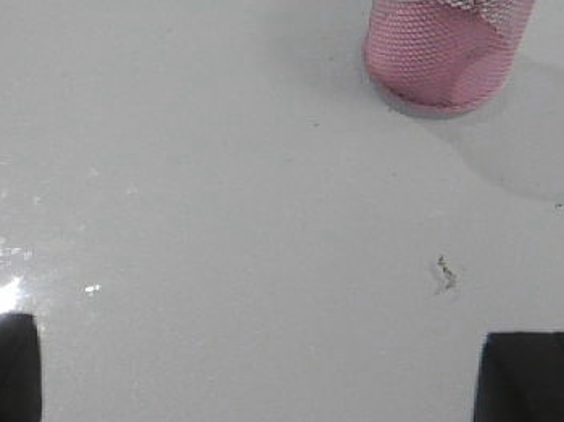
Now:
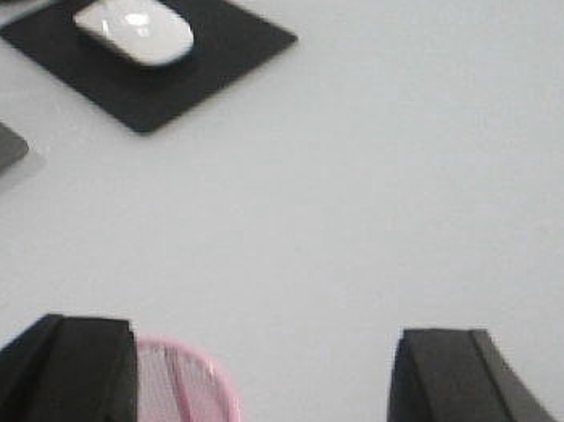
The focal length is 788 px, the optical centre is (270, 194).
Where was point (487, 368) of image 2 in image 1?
on the gripper
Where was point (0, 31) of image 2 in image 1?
out of view
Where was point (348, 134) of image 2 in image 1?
out of view
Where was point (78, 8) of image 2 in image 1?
out of view
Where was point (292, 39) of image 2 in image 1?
out of view
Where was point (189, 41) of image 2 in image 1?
out of view
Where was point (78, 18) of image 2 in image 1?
out of view
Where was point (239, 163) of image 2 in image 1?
out of view
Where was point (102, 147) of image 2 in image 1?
out of view
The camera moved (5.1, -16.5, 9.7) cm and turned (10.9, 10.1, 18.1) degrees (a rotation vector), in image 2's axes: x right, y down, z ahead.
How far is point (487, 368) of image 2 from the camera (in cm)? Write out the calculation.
Same point in image 1: it moves with the camera, so can't triangulate
Depth ≈ 10.3 cm
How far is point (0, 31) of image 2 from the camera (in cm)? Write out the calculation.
Same point in image 1: out of view, so can't triangulate
Depth ≈ 67.5 cm
